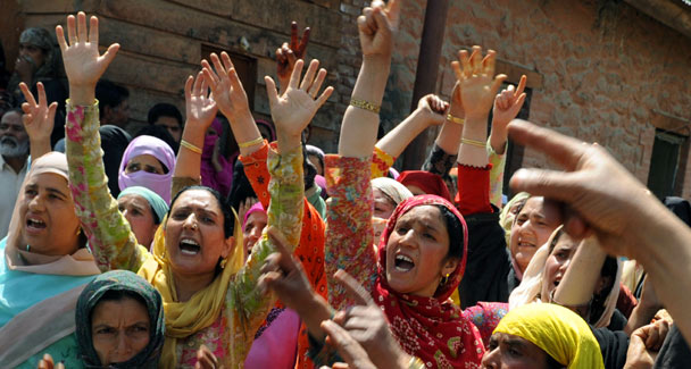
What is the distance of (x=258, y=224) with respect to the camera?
337 centimetres

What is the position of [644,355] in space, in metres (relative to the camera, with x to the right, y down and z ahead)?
(0.98, 0.56, 2.35)

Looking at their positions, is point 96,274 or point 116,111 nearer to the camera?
point 96,274

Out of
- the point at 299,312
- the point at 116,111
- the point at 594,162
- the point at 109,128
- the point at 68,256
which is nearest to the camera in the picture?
the point at 594,162

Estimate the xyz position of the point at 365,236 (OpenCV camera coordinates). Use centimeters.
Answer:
(7, 18, 252)

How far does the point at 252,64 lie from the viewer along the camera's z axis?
6.91 m

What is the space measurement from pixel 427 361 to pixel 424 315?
0.17 metres

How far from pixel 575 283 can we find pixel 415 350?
27.1 inches

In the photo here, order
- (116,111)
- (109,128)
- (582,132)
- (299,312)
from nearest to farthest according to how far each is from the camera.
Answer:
(299,312) < (109,128) < (116,111) < (582,132)

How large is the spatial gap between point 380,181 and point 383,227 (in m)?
0.31

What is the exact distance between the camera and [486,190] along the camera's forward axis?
10.2ft

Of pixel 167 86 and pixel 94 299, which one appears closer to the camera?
pixel 94 299

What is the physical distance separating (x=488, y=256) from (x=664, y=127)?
1006cm

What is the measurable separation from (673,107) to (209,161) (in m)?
9.54

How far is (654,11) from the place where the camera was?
33.9ft

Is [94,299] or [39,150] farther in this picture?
[39,150]

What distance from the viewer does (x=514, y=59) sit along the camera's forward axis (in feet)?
30.3

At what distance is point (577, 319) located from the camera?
2.39 metres

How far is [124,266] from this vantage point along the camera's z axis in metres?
2.75

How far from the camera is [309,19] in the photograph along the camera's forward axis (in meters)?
7.10

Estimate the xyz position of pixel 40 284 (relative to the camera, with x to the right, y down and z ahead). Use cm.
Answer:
(-118, 39, 279)

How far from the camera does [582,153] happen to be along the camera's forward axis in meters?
1.27

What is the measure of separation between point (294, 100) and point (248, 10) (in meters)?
4.19
